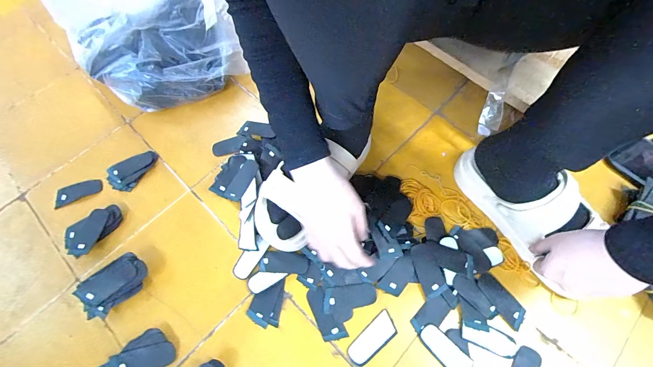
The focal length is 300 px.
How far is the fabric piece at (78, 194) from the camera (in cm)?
51.3
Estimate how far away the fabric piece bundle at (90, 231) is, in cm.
47.3
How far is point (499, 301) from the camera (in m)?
0.420
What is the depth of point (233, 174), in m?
0.484
